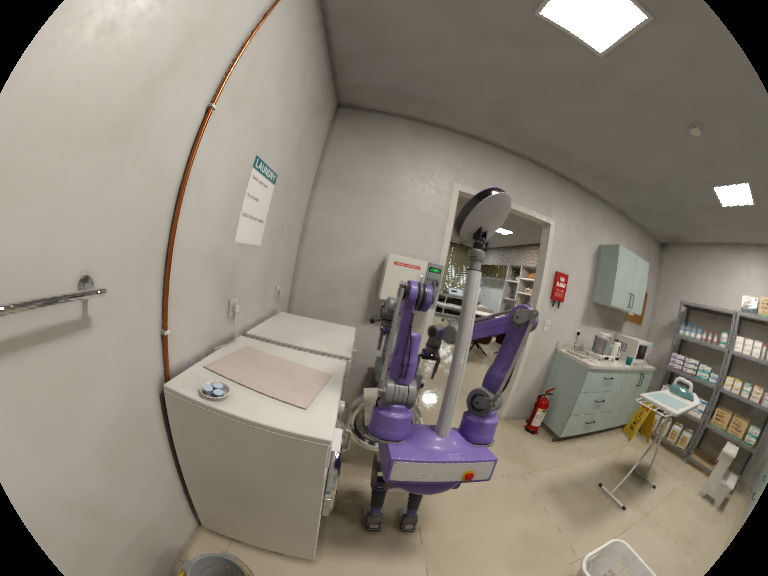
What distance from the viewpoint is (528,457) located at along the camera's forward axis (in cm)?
167.7

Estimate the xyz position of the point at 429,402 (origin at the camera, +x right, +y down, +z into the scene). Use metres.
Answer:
(0.492, 1.238, 2.593)

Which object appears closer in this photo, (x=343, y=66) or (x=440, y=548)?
(x=440, y=548)

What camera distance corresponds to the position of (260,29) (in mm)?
530

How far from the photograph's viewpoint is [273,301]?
66.34 inches

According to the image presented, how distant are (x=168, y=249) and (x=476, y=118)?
7.353ft

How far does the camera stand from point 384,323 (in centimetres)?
126.3

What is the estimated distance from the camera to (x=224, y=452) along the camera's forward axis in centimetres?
58.3

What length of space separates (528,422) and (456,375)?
210.8 cm

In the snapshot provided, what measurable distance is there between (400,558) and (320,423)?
95.9 cm

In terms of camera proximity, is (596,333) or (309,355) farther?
(596,333)

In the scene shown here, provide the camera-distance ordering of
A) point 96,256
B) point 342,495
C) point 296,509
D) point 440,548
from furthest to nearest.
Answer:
point 342,495
point 440,548
point 296,509
point 96,256

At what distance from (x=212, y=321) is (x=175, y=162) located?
2.125 feet

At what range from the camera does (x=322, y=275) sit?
6.834 ft

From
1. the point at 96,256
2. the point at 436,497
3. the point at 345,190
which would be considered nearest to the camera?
the point at 96,256

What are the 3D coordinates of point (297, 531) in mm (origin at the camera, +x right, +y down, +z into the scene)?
(-328, 922, 635)

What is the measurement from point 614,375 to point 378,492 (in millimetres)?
2530

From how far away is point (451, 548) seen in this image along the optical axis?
2.720ft

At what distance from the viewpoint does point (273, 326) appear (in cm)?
142.1

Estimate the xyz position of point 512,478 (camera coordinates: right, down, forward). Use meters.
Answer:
(0.970, 1.438, 1.418)

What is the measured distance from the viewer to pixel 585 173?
6.180 ft

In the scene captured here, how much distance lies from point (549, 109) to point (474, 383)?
130.91 inches
